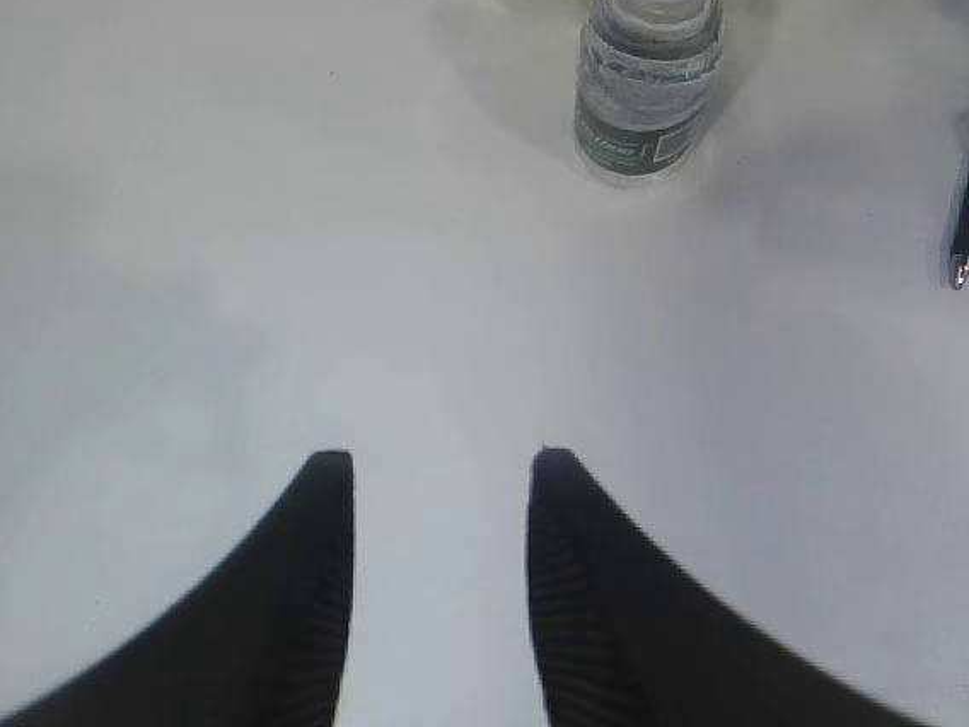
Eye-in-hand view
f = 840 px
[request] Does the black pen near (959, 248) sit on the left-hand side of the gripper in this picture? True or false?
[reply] false
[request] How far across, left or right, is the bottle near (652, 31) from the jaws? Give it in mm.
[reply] right 81mm
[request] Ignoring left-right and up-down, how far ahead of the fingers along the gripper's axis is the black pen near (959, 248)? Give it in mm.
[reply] 284mm
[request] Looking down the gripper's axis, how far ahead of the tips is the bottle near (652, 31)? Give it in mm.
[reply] 225mm
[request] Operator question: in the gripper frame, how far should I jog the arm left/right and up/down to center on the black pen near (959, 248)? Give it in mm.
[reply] right 251mm; down 53mm
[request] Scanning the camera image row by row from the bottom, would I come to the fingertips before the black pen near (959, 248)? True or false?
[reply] true
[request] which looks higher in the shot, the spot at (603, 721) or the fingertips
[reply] the fingertips
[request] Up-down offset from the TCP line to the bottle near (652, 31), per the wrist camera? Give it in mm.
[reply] up 50mm
